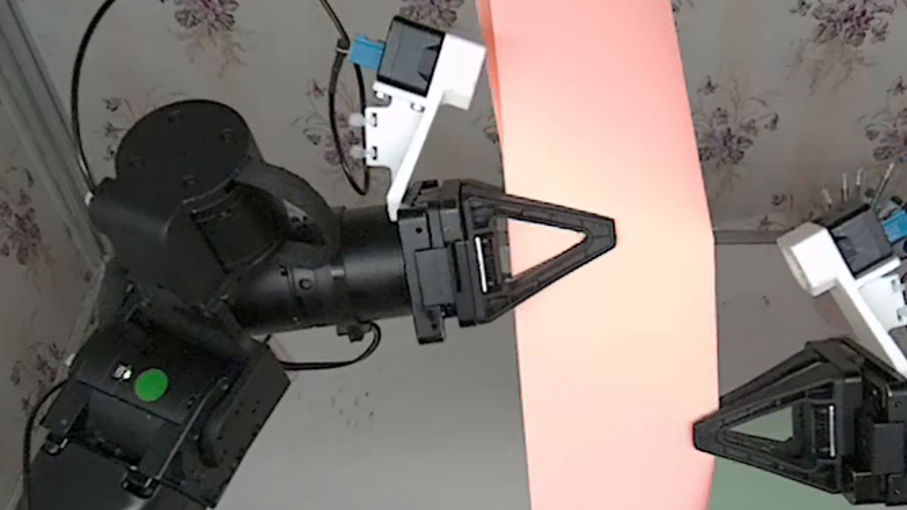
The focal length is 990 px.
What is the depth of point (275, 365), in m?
0.463
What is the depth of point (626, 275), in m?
0.501
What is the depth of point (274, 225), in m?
0.443
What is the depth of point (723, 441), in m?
0.519
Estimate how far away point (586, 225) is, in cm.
49.0
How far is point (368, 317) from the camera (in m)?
0.485
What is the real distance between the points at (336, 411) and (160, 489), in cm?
64.7
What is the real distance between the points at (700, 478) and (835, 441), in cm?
7.4
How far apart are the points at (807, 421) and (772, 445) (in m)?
0.030
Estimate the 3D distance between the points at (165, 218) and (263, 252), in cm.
5.7
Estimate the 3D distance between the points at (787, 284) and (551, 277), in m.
0.127
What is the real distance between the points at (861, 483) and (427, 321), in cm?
23.0
